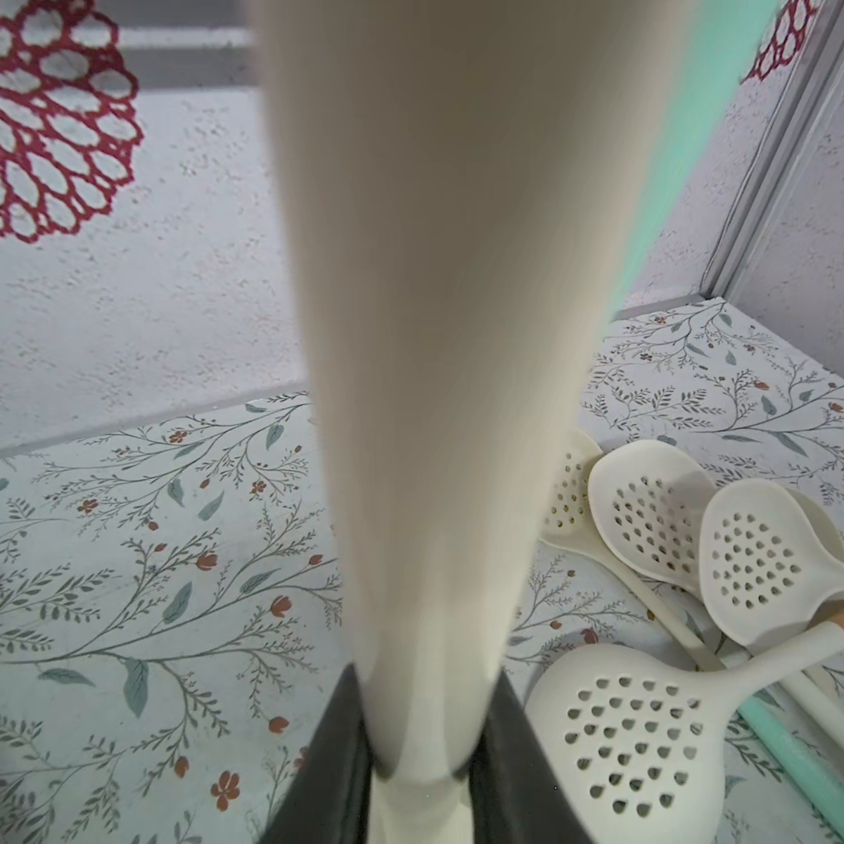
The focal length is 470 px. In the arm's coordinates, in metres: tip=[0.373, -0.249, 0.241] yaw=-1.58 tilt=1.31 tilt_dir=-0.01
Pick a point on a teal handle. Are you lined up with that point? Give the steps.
Teal handle: pixel (825, 789)
Going straight down, the gripper lands at: (433, 684)
Error right in the image ≈ 0.232 m
Error up in the image ≈ 0.031 m (measured in the arm's xy plane; from this camera angle, the point appears below the landing spot)
Image right, in the arm's axes = (cos(yaw), sin(yaw)) = (cos(-1.58), sin(-1.58)) = (-0.009, -1.000)
Image up, in the arm's axes = (-sin(yaw), cos(yaw)) = (1.000, -0.009)
Move = error right * image right + error up * image up = 0.232 * (-0.009, -1.000) + 0.031 * (1.000, -0.009) = (0.029, -0.232) m
Target = tip + move = (0.373, -0.249) + (0.029, -0.232) = (0.402, -0.481) m
Distance to move = sqrt(0.029^2 + (-0.232)^2) = 0.234 m
Lined up (within 0.02 m)? 0.234 >= 0.02, so no
